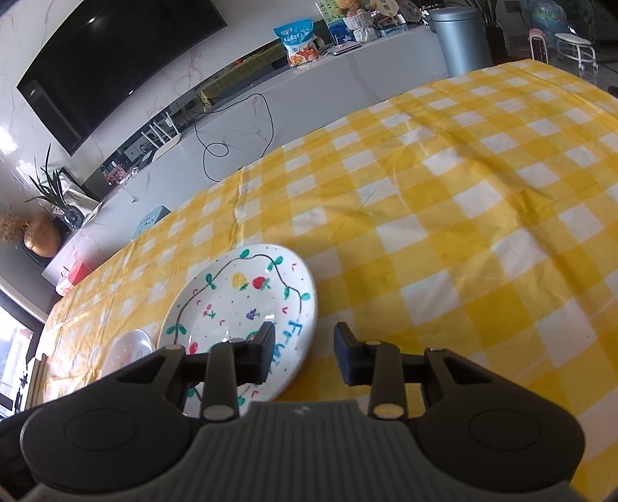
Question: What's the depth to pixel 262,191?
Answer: 0.309 metres.

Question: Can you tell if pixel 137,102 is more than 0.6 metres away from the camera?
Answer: Yep.

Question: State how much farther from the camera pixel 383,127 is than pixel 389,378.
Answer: 0.219 metres.

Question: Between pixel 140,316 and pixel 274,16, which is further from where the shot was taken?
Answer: Pixel 274,16.

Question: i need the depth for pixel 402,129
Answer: 0.271 metres.

